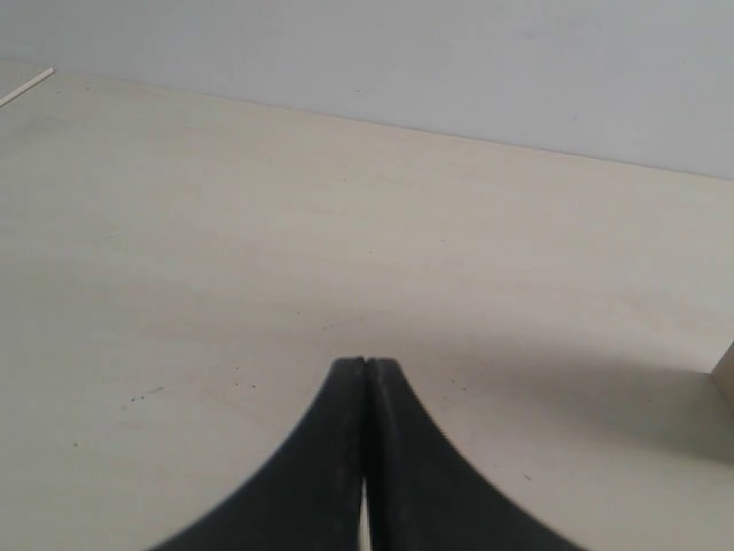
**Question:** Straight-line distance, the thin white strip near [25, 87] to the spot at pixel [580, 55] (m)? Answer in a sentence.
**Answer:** A straight line from the thin white strip near [25, 87] to the spot at pixel [580, 55] would be 0.594 metres long.

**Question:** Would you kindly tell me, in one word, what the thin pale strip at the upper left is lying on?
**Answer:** Table

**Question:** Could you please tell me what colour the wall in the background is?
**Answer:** Light grey

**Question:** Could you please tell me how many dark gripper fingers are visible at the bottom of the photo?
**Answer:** There are two dark gripper fingers visible.

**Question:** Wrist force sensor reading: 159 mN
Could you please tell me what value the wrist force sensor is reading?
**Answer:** The wrist force sensor is reading 159 mN.

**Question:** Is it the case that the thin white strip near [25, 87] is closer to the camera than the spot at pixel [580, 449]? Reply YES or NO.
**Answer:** NO.

